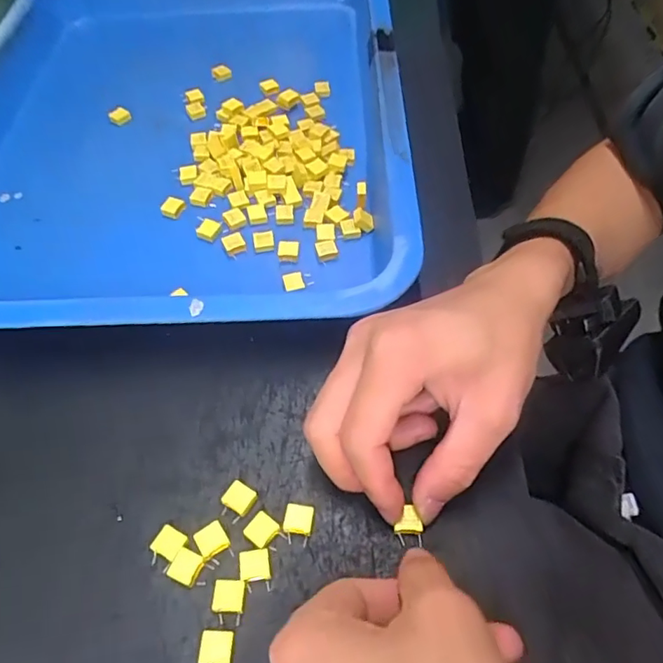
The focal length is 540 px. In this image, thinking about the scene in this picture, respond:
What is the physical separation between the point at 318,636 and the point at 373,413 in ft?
0.285

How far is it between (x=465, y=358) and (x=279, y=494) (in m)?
0.113

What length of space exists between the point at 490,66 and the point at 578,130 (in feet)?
1.533

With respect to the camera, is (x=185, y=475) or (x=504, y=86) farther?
(x=504, y=86)

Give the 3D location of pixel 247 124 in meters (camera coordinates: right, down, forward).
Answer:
(-0.065, -0.161, 0.420)

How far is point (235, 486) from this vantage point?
0.265m

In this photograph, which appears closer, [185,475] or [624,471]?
[185,475]

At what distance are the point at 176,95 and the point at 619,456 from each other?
0.590m

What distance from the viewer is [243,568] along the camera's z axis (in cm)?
24.4

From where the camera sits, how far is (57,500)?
10.69 inches

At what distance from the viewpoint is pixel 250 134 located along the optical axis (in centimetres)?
41.0

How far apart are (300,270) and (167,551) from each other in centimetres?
17.6

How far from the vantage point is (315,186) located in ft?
1.249

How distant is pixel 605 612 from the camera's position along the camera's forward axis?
0.349m

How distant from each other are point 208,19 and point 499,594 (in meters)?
0.543

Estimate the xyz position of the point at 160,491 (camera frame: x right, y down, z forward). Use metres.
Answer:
(-0.085, 0.080, 0.270)

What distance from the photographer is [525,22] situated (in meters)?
1.011

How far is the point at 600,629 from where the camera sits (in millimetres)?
345

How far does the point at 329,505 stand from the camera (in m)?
0.263

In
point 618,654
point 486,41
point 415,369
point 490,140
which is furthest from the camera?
point 490,140

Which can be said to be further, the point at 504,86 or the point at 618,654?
the point at 504,86

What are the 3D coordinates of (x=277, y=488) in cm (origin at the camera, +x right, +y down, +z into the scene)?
(-2.7, 7.8, 26.8)

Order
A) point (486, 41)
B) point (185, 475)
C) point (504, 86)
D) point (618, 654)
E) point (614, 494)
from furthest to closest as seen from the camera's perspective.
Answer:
1. point (504, 86)
2. point (486, 41)
3. point (614, 494)
4. point (618, 654)
5. point (185, 475)
